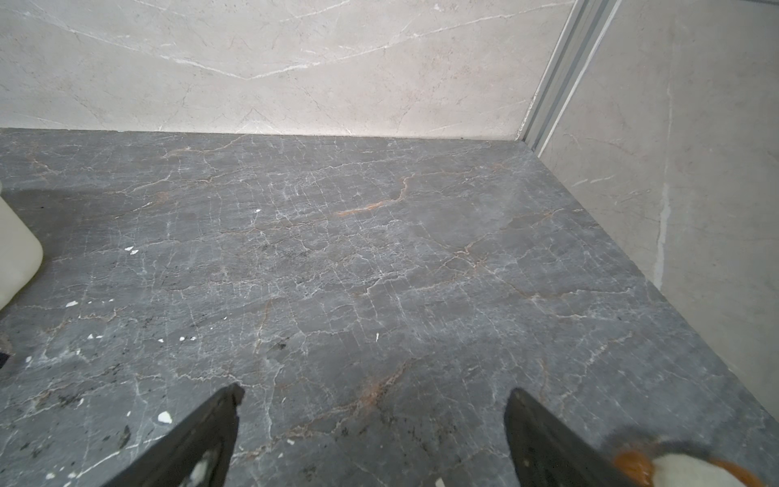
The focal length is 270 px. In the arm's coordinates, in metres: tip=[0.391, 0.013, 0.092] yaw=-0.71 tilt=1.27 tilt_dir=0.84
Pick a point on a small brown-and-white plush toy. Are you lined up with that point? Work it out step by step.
Small brown-and-white plush toy: pixel (672, 470)
Where the gripper would land if lowered straight down: (371, 456)
Error right in the picture ≈ 0.153 m
Error up in the picture ≈ -0.007 m
Picture right, in the arm's axes = (cos(yaw), sin(yaw)) = (cos(-0.71), sin(-0.71)) = (0.758, -0.652)
Picture up, in the arm's axes = (-sin(yaw), cos(yaw)) = (0.652, 0.758)
Move = error right · picture right + error up · picture up = 0.153 · (0.758, -0.652) + (-0.007) · (0.652, 0.758) = (0.111, -0.105) m
New position = tip + move = (0.391, 0.013) + (0.111, -0.105) = (0.502, -0.092) m
Distance to move = √(0.111² + (-0.105)²) = 0.153 m
Lined up (within 0.02 m)? 0.153 ≥ 0.02, so no
